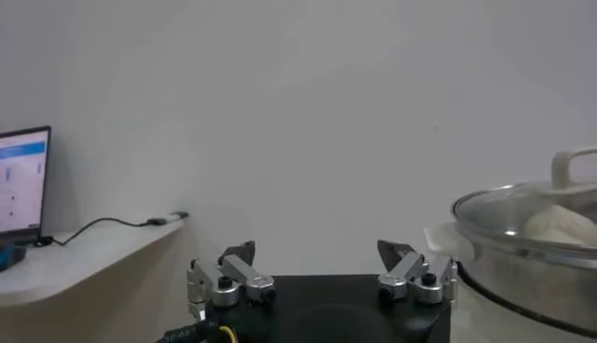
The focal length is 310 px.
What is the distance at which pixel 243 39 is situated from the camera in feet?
2.081

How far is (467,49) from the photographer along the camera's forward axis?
582 millimetres

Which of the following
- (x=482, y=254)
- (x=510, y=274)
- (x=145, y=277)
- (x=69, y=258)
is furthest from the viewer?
(x=145, y=277)

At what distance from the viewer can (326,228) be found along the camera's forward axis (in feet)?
2.121

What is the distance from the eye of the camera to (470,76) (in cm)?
58.6

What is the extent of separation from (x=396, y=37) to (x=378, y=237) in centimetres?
40.0

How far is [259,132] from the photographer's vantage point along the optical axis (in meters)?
0.646

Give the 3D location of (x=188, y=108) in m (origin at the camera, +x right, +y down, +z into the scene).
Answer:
(-0.243, -0.142, 0.660)

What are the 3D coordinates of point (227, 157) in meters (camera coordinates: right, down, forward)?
(-0.160, -0.037, 0.658)

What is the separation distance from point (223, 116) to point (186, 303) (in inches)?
16.97

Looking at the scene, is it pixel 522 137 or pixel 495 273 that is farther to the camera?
pixel 522 137

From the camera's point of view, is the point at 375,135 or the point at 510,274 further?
the point at 375,135

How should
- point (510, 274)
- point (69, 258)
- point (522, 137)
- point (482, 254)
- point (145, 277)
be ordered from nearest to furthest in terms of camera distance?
point (510, 274)
point (482, 254)
point (69, 258)
point (522, 137)
point (145, 277)

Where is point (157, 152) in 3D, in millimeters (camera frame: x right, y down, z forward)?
(-320, -49, 676)

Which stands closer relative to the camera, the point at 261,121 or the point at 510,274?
the point at 510,274

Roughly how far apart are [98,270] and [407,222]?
54.2 cm

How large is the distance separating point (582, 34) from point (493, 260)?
540mm

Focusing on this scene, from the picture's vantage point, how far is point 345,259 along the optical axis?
25.50 inches

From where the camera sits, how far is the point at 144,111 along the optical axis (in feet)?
2.207

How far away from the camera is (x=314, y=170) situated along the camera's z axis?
0.638 m

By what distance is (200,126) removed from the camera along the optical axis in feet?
2.165

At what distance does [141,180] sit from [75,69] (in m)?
0.293

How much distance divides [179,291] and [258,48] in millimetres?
566
